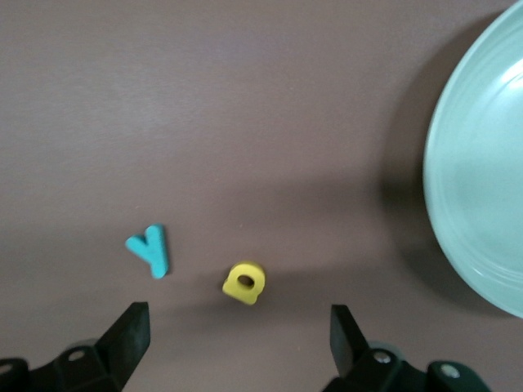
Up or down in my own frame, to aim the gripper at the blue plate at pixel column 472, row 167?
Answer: up
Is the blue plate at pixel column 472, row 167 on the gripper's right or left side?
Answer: right
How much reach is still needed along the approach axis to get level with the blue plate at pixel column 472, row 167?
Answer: 3.7 cm
